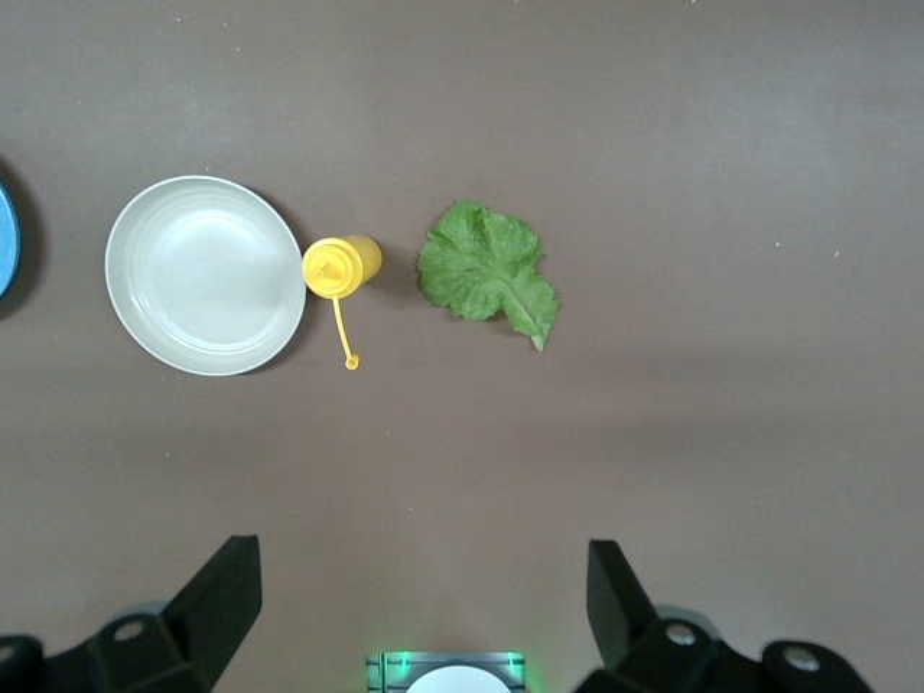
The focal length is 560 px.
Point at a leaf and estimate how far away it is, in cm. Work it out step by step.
Pixel: (480, 253)
Edge pixels: (424, 241), (555, 295)
Apparent span = √((555 - 424)² + (295 - 241)²) = 142 px
Actual span ≈ 14.4 cm
Depth = focal length · actual span / apparent span = 560 · 14.4 / 142 = 56.8 cm
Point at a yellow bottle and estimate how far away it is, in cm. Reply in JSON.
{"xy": [338, 266], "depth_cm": 42.3}
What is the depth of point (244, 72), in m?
0.53
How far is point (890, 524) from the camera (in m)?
0.65
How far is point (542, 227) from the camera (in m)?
0.57
